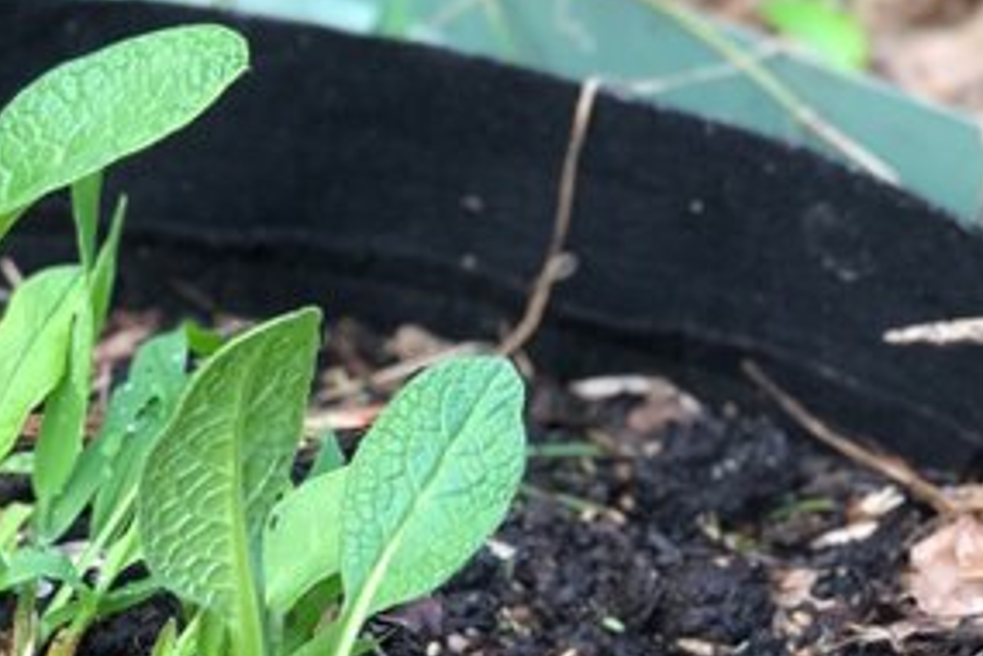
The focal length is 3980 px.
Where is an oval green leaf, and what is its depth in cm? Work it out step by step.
Position in the image: (225, 460)
Opposite edges: (177, 592), (288, 312)
Size in the image = sqrt((288 - 177)**2 + (592 - 312)**2) = 301 px
Actual size ~ 5.2 cm
Distance = focal length * actual size / size in the image = 3980 * 5.2 / 301 = 68.8 cm
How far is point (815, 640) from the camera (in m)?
0.80
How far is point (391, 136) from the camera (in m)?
0.86
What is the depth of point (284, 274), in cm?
89.1
